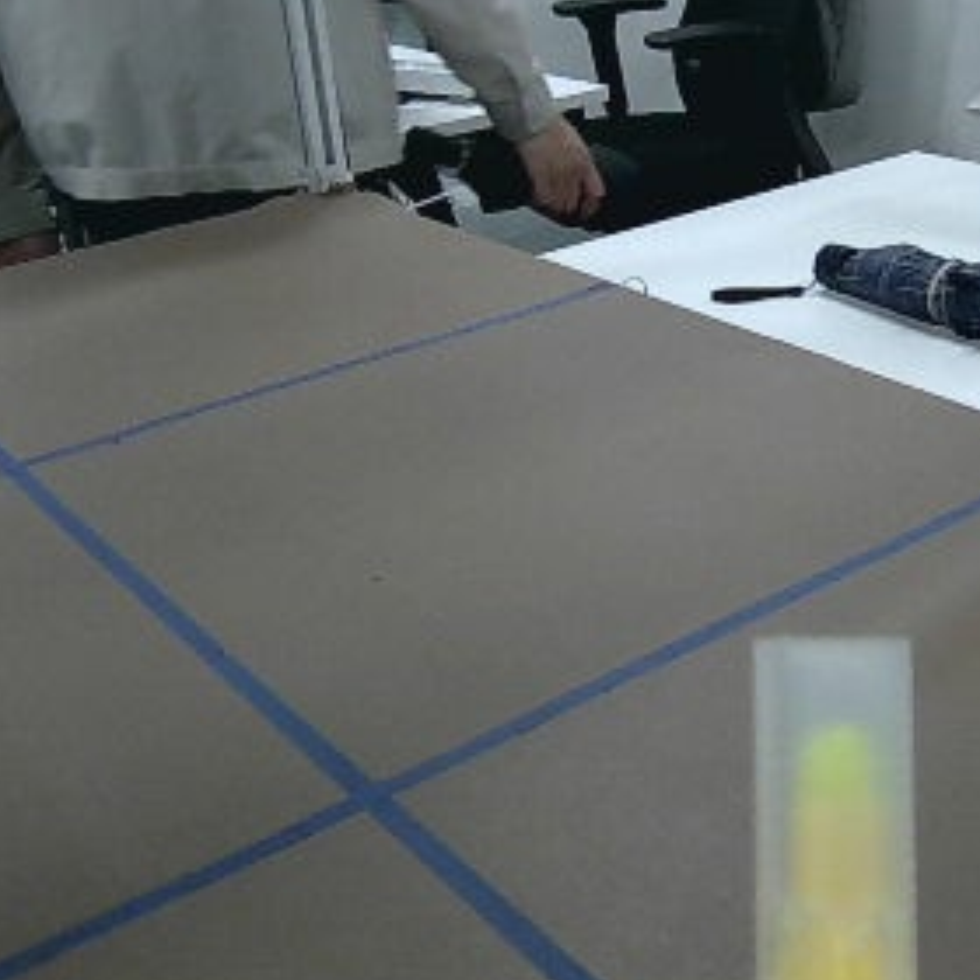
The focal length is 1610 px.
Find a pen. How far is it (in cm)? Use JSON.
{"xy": [834, 887], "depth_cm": 14.6}
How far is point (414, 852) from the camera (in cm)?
53.8
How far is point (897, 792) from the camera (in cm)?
15.0
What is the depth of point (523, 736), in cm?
59.7
